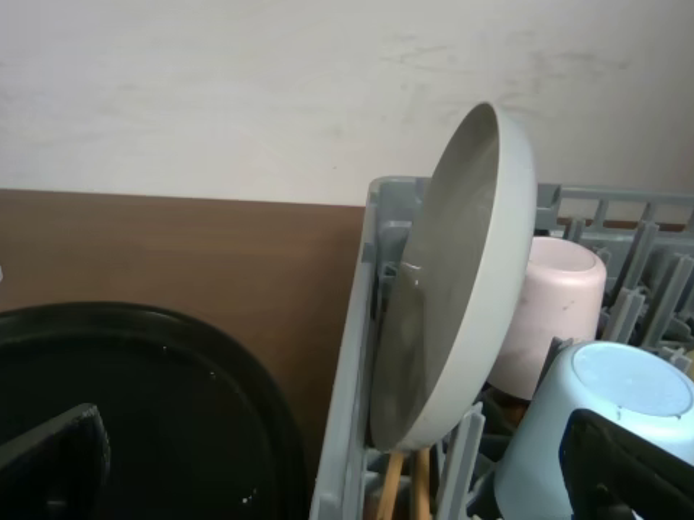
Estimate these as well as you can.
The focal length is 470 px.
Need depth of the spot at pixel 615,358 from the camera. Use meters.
0.207m
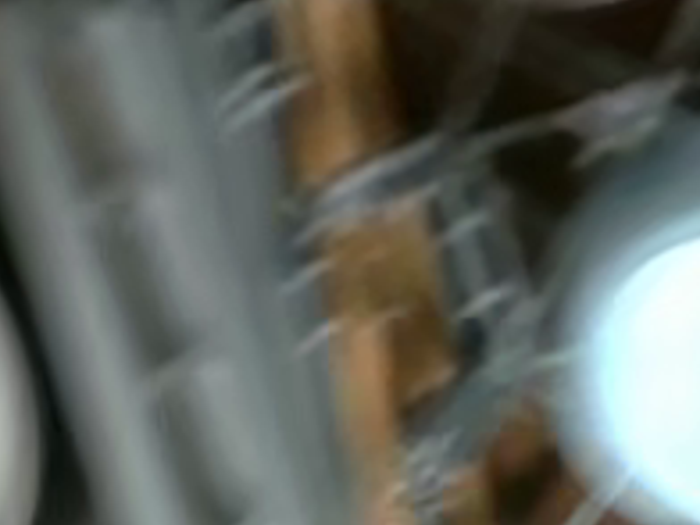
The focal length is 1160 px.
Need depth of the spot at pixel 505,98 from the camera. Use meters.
0.278m
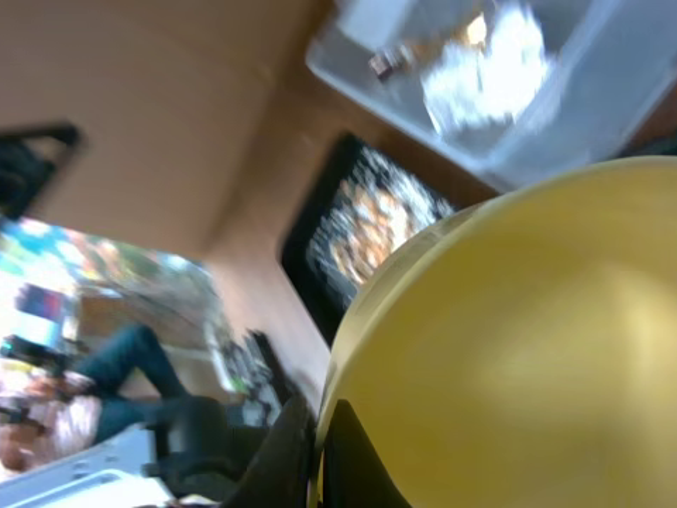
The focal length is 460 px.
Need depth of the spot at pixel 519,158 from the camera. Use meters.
0.382m
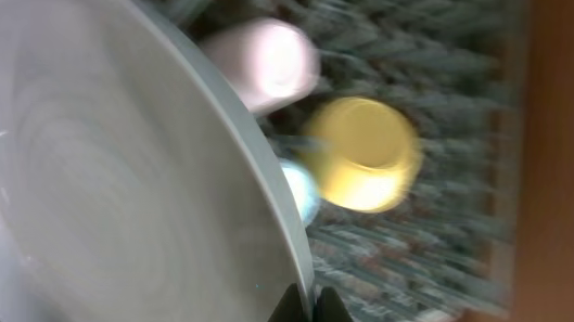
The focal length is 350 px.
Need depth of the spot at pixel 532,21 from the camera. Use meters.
0.483m
